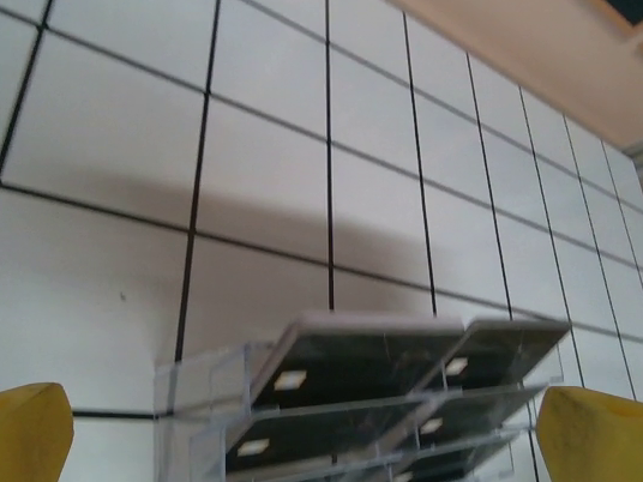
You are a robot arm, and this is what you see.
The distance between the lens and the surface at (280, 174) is 0.323 meters.
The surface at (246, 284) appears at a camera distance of 0.280 meters.
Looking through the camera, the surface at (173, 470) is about 0.224 meters away.
